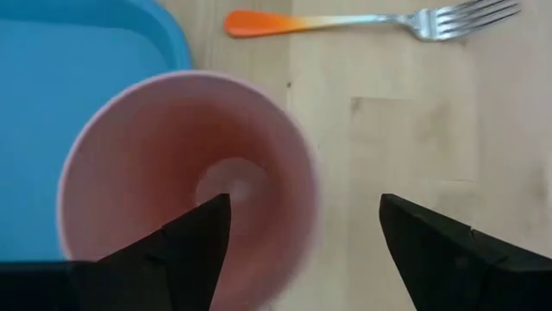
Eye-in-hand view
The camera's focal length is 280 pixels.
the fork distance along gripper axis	128 millimeters
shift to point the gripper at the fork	right 112 millimeters, then up 76 millimeters
